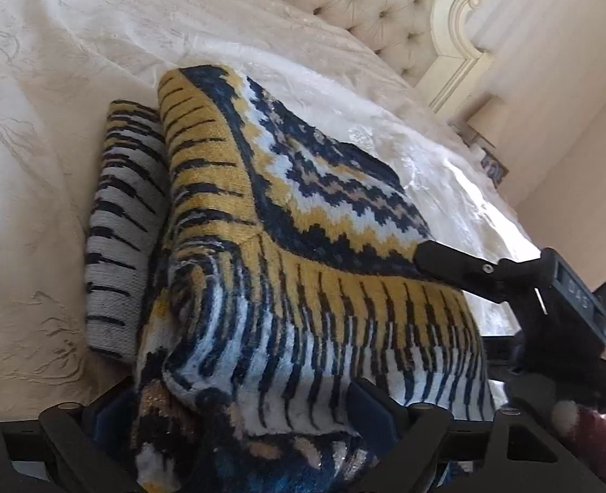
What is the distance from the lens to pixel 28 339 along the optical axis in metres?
0.10

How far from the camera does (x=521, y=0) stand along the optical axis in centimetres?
158.3

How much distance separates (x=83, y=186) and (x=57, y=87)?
103 millimetres

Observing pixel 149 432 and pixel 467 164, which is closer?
pixel 149 432

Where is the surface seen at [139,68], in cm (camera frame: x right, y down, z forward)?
(-11.8, -13.9, 26.7)

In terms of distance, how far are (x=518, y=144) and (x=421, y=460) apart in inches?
99.98

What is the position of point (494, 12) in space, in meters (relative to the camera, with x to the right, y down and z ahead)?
(0.992, -1.192, 1.618)

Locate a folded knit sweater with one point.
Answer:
(307,234)

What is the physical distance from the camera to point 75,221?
0.13m

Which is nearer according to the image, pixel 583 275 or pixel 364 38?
pixel 364 38

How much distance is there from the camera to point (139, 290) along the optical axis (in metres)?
0.12

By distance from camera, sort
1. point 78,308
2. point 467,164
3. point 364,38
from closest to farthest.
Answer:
1. point 78,308
2. point 467,164
3. point 364,38

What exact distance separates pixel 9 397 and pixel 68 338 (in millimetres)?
28

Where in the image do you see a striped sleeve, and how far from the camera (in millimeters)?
(124, 234), 134 millimeters

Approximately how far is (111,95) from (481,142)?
7.131ft

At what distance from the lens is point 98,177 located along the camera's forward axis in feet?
0.51

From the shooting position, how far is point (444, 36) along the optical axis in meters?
1.62

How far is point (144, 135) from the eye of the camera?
0.539ft

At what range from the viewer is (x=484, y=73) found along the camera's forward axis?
1774mm

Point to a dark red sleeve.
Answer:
(603,451)
